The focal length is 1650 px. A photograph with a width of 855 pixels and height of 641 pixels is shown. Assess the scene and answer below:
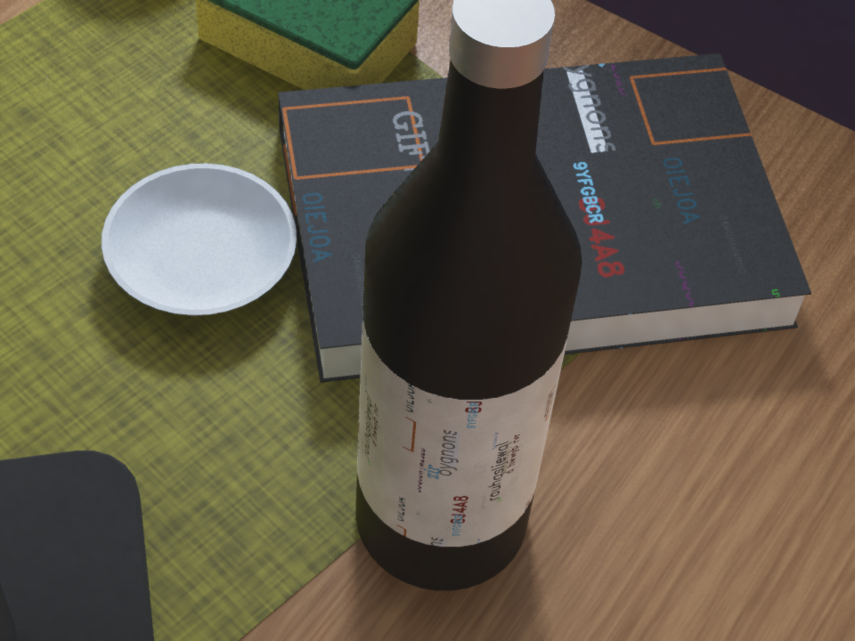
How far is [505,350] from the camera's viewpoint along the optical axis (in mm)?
561

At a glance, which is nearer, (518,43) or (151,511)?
(518,43)

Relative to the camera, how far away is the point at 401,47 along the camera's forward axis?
0.88m

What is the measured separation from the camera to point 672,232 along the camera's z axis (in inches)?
31.13

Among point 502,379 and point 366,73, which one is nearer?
point 502,379

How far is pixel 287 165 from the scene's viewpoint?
2.751ft

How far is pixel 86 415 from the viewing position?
2.450 ft

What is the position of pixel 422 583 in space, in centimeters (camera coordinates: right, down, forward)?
(-0.2, 11.2, 70.2)

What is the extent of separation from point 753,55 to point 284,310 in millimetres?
444

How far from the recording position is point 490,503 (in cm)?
64.9

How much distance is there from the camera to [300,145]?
31.91 inches

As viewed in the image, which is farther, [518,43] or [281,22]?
[281,22]

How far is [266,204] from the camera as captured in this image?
0.81 m

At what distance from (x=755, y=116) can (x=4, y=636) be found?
0.48m

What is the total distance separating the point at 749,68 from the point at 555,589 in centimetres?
50.4

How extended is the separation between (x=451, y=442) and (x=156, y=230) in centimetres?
25.9

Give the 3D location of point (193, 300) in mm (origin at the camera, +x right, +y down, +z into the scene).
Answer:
(-111, -9, 782)
